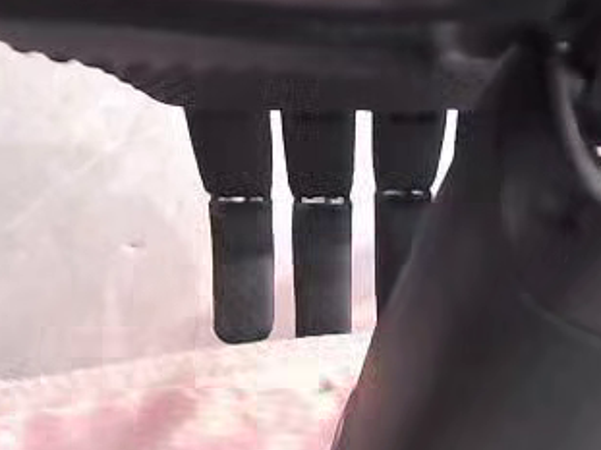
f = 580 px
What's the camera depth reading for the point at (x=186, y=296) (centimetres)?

32.2

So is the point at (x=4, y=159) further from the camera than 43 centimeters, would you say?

no

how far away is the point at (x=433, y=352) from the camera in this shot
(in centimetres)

6.8

